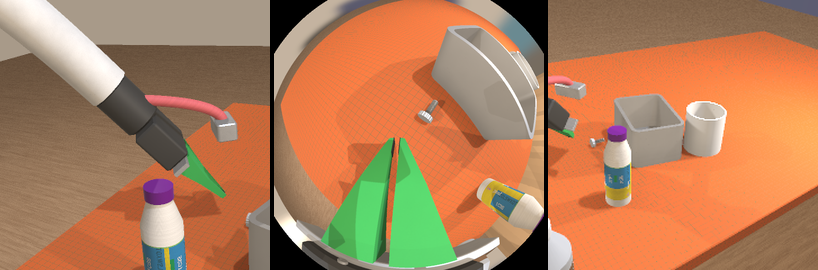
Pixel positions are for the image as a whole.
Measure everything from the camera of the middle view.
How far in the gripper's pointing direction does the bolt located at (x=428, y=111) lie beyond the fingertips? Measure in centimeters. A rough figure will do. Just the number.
4
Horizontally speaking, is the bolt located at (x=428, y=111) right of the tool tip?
yes
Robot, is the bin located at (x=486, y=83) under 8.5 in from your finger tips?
yes
